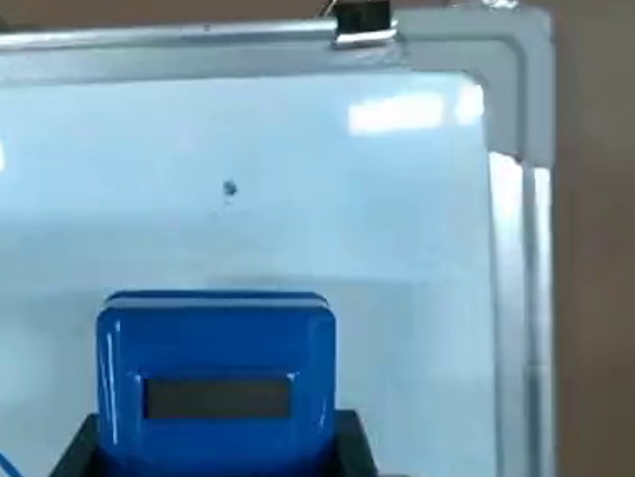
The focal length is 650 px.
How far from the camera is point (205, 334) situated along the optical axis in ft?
0.432

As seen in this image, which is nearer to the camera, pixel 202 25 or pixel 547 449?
pixel 202 25

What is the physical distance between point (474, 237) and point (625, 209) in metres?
0.053

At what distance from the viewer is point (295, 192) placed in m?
0.189

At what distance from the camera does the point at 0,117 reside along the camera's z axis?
18.1cm

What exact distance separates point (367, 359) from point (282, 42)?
0.315 feet

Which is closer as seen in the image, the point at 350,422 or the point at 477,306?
the point at 350,422

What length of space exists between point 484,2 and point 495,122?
0.041 meters

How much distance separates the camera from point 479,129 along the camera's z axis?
0.192 meters

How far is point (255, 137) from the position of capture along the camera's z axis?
0.187 meters

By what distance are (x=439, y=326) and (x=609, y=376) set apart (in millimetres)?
61

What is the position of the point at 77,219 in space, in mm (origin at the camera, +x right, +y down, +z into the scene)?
(-71, -6, 185)

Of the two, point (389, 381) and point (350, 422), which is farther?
point (389, 381)

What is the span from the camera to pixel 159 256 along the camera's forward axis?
18.8 centimetres

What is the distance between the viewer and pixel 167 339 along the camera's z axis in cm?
13.0

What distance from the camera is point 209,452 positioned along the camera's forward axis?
0.435 feet

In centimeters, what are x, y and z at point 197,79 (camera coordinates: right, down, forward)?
(-3.5, -4.6, 18.4)
